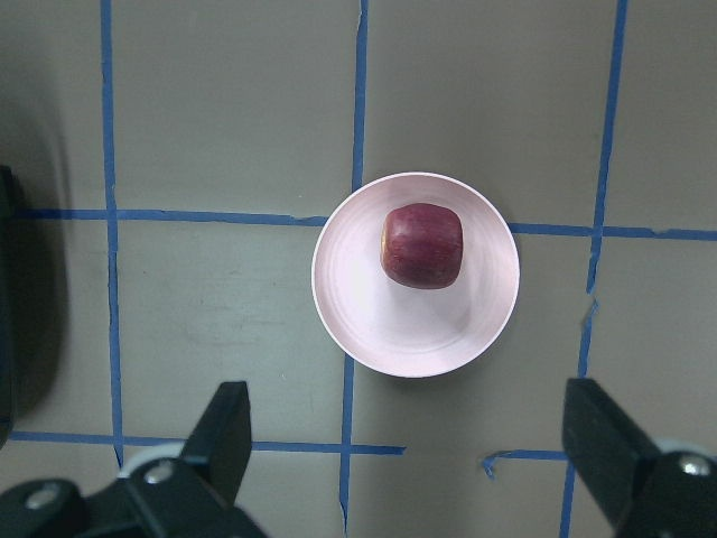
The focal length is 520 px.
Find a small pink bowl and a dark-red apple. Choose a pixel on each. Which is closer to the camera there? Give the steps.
Small pink bowl: pixel (404, 331), depth ~ 52.5 cm
Dark-red apple: pixel (421, 238), depth ~ 43.6 cm
Compare the depths: 43.6 < 52.5
Closer to the camera: dark-red apple
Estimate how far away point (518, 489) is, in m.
0.558
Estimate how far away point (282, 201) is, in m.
0.512
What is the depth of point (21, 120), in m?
0.498
